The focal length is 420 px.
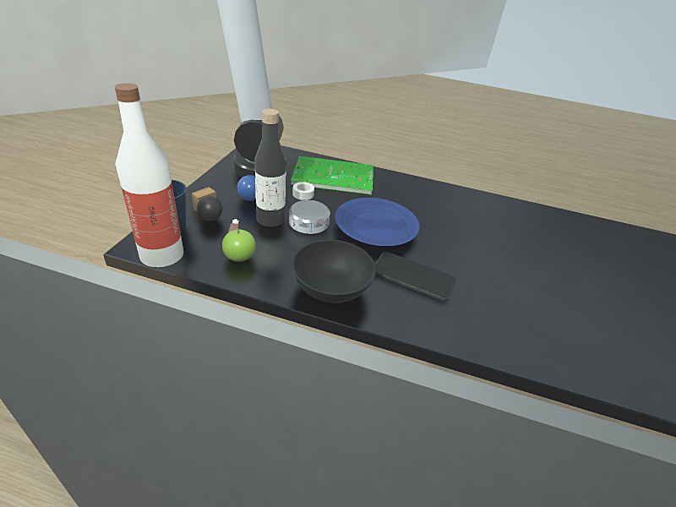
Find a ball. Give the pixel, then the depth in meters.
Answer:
(247, 188), 0.900 meters

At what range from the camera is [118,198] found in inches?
90.81

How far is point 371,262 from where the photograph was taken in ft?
2.409

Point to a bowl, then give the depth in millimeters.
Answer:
[333, 270], 773 millimeters

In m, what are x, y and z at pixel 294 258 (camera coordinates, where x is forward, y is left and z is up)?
(0.719, 0.075, -0.008)

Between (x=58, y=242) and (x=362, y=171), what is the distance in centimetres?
166.1

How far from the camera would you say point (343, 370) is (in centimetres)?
34.8

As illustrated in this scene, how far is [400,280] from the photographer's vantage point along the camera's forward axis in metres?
0.767

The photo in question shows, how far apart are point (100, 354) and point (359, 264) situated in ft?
1.424

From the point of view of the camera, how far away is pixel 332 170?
3.502ft

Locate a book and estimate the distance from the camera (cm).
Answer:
(334, 175), 104.7 cm

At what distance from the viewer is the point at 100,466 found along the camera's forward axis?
0.691m

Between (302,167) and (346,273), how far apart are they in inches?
15.84

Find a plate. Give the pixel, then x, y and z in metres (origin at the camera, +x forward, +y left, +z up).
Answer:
(377,221), at (0.917, -0.086, 0.069)

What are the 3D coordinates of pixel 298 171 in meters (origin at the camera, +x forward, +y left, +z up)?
(1.047, 0.098, 0.206)

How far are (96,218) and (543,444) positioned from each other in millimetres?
2323

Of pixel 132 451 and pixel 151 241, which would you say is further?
pixel 151 241

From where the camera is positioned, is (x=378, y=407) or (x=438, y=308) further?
(x=438, y=308)

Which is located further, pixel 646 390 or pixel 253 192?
pixel 253 192

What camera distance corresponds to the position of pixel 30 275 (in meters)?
0.406

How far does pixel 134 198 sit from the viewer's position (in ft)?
2.152
